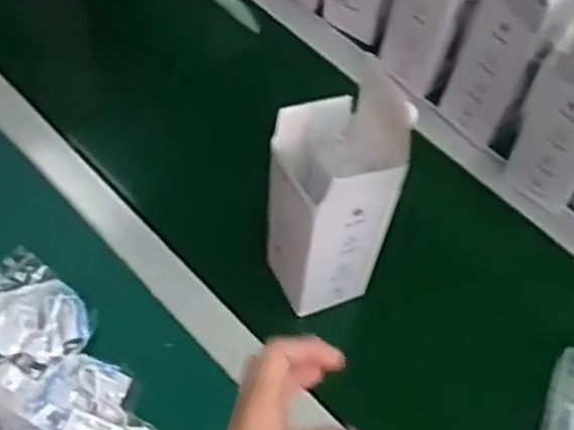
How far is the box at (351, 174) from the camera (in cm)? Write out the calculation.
Opposite edges: (369, 59), (324, 309)
True size ≈ 21.1 cm
Apparent size = √((369 - 324)² + (309 - 59)²) = 254 px
Focal length ≈ 740 px
Depth = focal length × true size / apparent size = 740 × 21.1 / 254 = 61.5 cm
